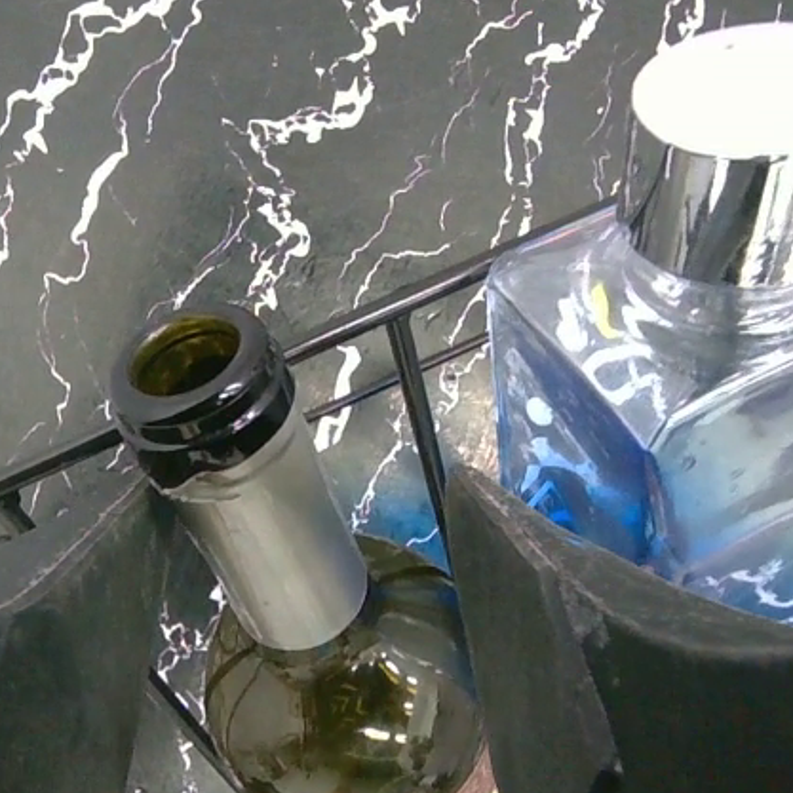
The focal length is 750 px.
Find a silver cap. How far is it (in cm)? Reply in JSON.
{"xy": [765, 128], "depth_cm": 9.0}
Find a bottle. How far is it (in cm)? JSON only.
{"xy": [719, 354], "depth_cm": 10.9}
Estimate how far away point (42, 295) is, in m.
0.35
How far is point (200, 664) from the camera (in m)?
0.33
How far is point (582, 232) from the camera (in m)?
0.13
